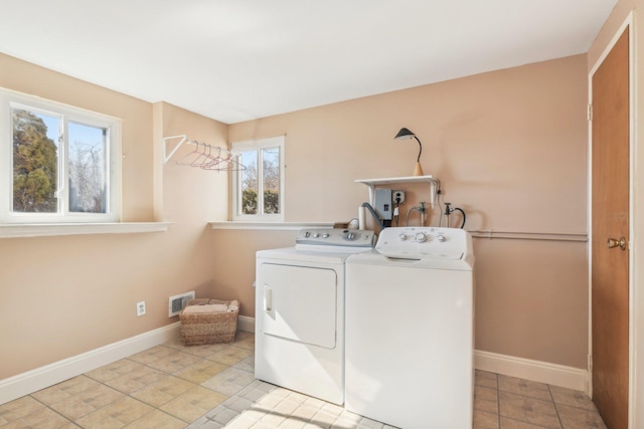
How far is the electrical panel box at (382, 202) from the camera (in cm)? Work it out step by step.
Endpoints: (383, 188), (384, 220)
True span ≈ 26.6 cm
Apparent span = √((384 − 383)² + (220 − 188)²) = 32 px
Focal length ≈ 310 px
Distance = focal length × true span / apparent span = 310 × 26.6 / 32 = 257.7 cm
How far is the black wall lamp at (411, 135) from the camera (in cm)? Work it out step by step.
Endpoints: (400, 129), (423, 174)
True span ≈ 39.8 cm
Apparent span = √((423 − 400)² + (174 − 129)²) = 51 px
Distance = focal length × true span / apparent span = 310 × 39.8 / 51 = 241.9 cm
